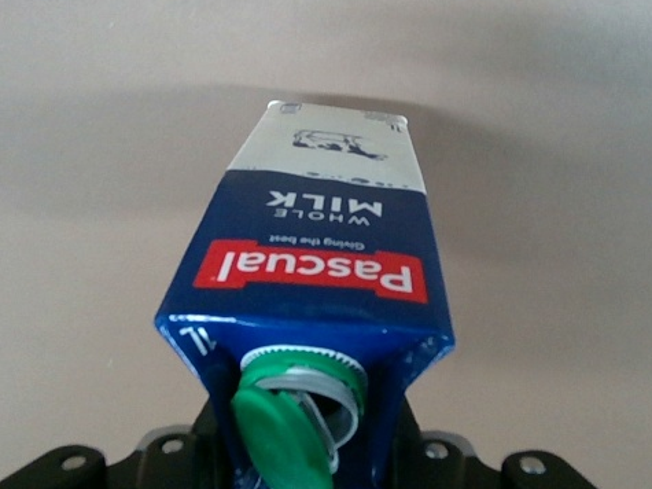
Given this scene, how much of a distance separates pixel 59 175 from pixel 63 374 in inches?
7.09

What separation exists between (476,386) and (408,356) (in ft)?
1.162

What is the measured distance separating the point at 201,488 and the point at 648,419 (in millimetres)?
468

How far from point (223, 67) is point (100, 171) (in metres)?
0.117

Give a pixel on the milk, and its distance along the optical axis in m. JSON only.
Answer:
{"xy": [312, 257], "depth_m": 0.137}

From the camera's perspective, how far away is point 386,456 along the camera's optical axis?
0.130 metres

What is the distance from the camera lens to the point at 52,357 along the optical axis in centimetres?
45.2

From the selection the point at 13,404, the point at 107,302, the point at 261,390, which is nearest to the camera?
the point at 261,390

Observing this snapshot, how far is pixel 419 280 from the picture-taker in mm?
132

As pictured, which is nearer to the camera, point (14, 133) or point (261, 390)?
point (261, 390)

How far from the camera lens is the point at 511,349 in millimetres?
428

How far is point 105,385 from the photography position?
1.517 ft

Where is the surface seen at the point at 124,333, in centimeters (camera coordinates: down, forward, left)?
(7.1, 43.8, 16.3)

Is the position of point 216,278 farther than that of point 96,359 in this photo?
No

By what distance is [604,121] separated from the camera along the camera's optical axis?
0.345 metres

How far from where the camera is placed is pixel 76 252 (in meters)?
0.407

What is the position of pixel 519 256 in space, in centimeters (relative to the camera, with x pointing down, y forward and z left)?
(0.9, 39.1, -14.4)

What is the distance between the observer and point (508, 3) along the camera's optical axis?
31.7cm
